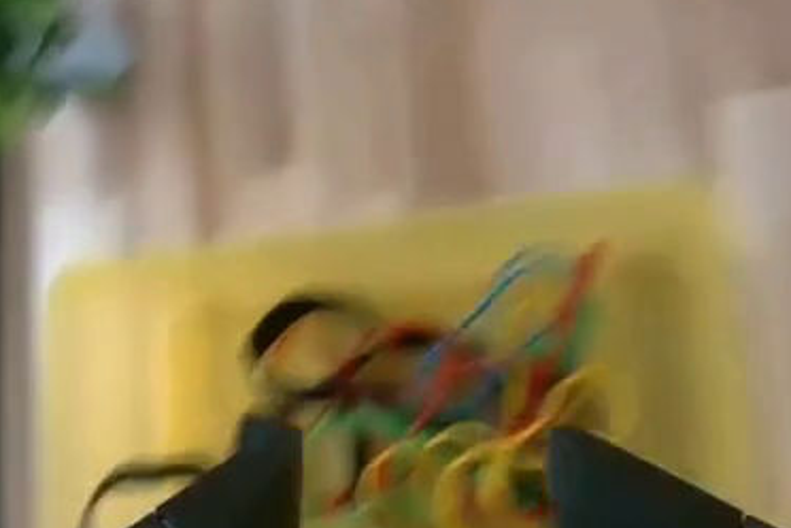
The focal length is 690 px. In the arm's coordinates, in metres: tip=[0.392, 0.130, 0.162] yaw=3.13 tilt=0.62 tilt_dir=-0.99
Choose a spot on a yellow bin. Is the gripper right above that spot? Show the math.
Yellow bin: pixel (152, 316)
Where the gripper would land: (568, 453)
Offset right in the picture ~ -0.192 m
Offset up in the picture ~ 0.066 m
Picture right, in the arm's axes = (cos(yaw), sin(yaw)) = (cos(3.13), sin(3.13)) = (-1.000, 0.012)
Picture up, in the arm's axes = (-sin(yaw), cos(yaw)) = (-0.012, -1.000)
Move = offset right * picture right + offset up * picture up = -0.192 * (-1.000, 0.012) + 0.066 * (-0.012, -1.000) = (0.191, -0.068) m
Goal = tip + move = (0.392, 0.130) + (0.191, -0.068) = (0.583, 0.062) m
Distance to move = sqrt(0.191**2 + (-0.068)**2) = 0.203 m
Lined up (within 0.02 m)? 0.203 >= 0.02, so no
